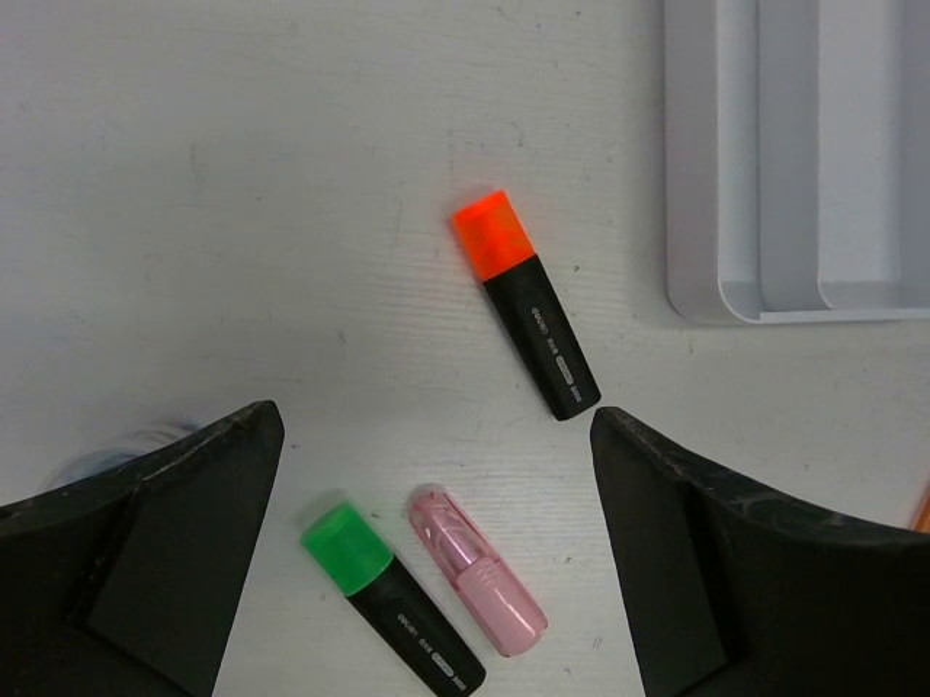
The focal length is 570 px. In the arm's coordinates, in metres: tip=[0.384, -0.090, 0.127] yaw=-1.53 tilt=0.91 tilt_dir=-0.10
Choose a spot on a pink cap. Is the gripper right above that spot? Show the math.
Pink cap: at (486, 584)
Where the gripper would land: (400, 395)
Gap right in the image ≈ 0.037 m
Gap up in the image ≈ -0.083 m
Image right, in the arm's axes = (cos(yaw), sin(yaw)) = (cos(-1.53), sin(-1.53)) = (0.041, -0.999)
Image up, in the arm's axes = (-sin(yaw), cos(yaw)) = (0.999, 0.041)
Move = gap right · image right + gap up · image up = 0.037 · (0.041, -0.999) + (-0.083) · (0.999, 0.041) = (-0.081, -0.040) m
New position = tip + move = (0.384, -0.090) + (-0.081, -0.040) = (0.303, -0.130) m
Length of the move = √((-0.081)² + (-0.040)²) = 0.090 m
Lined up (within 0.02 m)? 0.090 ≥ 0.02, so no
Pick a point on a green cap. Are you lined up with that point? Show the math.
Green cap: at (340, 540)
Where the gripper would land: (400, 395)
Gap right in the image ≈ -0.026 m
Gap up in the image ≈ -0.060 m
Image right, in the arm's axes = (cos(yaw), sin(yaw)) = (cos(-1.53), sin(-1.53)) = (0.041, -0.999)
Image up, in the arm's axes = (-sin(yaw), cos(yaw)) = (0.999, 0.041)
Move = gap right · image right + gap up · image up = -0.026 · (0.041, -0.999) + (-0.060) · (0.999, 0.041) = (-0.061, 0.024) m
New position = tip + move = (0.384, -0.090) + (-0.061, 0.024) = (0.323, -0.066) m
Length of the move = √((-0.061)² + 0.024²) = 0.066 m
Lined up (within 0.02 m)? 0.066 ≥ 0.02, so no
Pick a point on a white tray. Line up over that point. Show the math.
White tray: at (799, 98)
Where the gripper would land: (400, 395)
Gap right in the image ≈ 0.177 m
Gap up in the image ≈ 0.134 m
Image right, in the arm's axes = (cos(yaw), sin(yaw)) = (cos(-1.53), sin(-1.53)) = (0.041, -0.999)
Image up, in the arm's axes = (-sin(yaw), cos(yaw)) = (0.999, 0.041)
Move = gap right · image right + gap up · image up = 0.177 · (0.041, -0.999) + 0.134 · (0.999, 0.041) = (0.141, -0.171) m
New position = tip + move = (0.384, -0.090) + (0.141, -0.171) = (0.525, -0.261) m
Length of the move = √(0.141² + (-0.171)²) = 0.222 m
Lined up already (within 0.02 m)? 0.222 ≥ 0.02, so no
